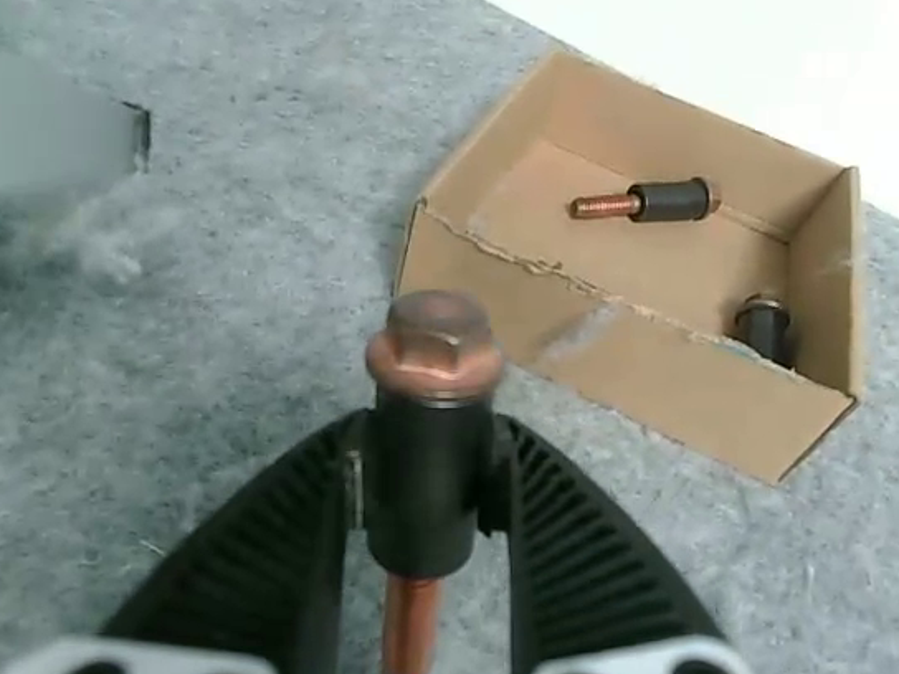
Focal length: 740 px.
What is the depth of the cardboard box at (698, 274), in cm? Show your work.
Actual size ≈ 14.9 cm
Edges: (447, 161), (861, 348)
Size in pixels = sqrt((861 - 447)^2 + (348 - 161)^2) = 454 px
Distance from the camera = focal length * actual size / size in pixels = 740 * 14.9 / 454 = 24.3 cm
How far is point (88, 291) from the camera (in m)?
0.249
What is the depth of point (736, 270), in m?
0.336
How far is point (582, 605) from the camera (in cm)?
8.4
